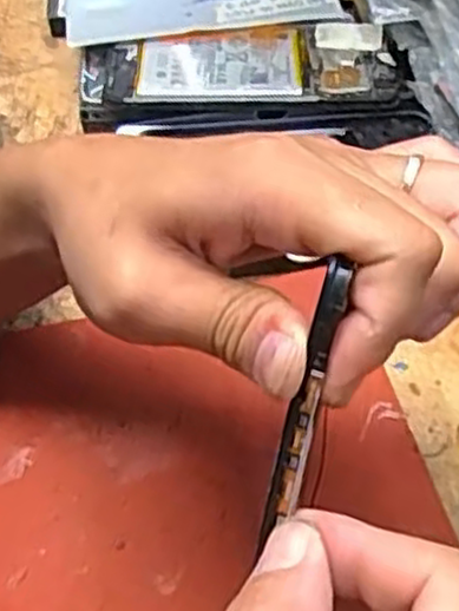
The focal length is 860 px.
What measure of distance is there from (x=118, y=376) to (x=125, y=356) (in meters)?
0.010

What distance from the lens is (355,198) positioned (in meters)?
0.219

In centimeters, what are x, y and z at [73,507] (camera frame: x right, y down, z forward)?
(-6.2, 7.8, 35.3)

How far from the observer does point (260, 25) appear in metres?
0.493

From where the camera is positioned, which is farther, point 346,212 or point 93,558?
point 93,558

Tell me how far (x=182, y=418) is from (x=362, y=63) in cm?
23.6

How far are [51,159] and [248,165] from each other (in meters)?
0.082

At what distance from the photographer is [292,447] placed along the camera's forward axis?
0.229 meters

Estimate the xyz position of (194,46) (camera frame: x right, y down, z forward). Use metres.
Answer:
(-0.021, -0.150, 0.483)

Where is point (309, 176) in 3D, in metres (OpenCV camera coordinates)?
(0.021, -0.034, 0.222)

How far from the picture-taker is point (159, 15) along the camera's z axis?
0.505 meters

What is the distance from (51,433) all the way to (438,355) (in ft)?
0.569

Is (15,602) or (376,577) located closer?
(376,577)

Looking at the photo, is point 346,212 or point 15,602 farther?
point 15,602

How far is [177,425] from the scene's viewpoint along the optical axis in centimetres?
37.3

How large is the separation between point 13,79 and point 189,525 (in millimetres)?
294

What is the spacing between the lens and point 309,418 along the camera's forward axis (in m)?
0.226

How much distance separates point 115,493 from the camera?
0.357m

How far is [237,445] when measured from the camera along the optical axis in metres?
0.366

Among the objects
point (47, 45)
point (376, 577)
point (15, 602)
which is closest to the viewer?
point (376, 577)

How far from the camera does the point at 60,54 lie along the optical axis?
1.718 feet

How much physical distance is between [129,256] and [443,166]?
9.8cm

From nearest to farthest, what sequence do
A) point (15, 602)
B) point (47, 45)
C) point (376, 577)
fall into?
point (376, 577) → point (15, 602) → point (47, 45)
